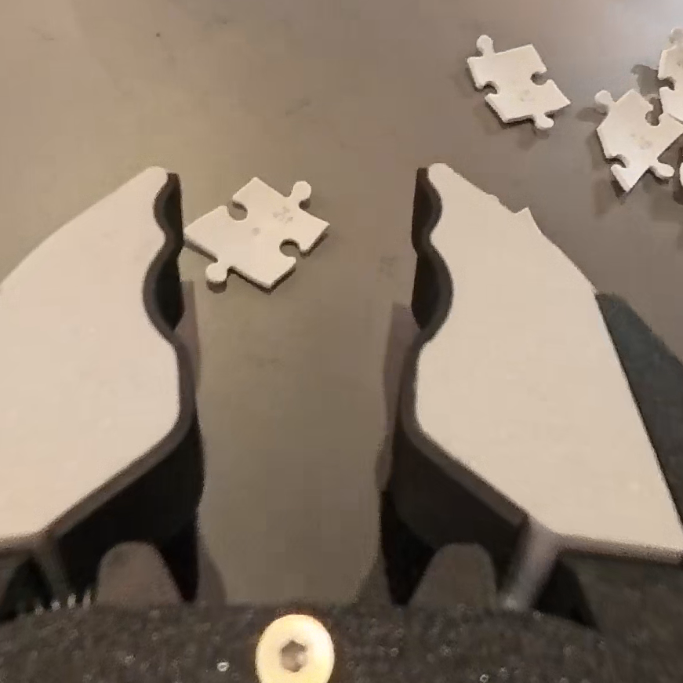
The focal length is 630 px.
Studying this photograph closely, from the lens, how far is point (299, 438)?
0.536 ft

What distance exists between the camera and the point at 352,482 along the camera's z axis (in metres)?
0.164

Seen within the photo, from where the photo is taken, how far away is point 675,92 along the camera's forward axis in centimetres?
21.9

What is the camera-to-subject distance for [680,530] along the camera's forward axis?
0.226ft

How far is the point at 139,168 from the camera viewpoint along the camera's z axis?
17.0 centimetres

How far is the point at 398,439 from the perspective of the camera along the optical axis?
80 millimetres

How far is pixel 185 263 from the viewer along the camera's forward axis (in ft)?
0.550

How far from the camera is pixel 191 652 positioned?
54 millimetres

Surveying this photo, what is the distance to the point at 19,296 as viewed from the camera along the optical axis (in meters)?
0.088
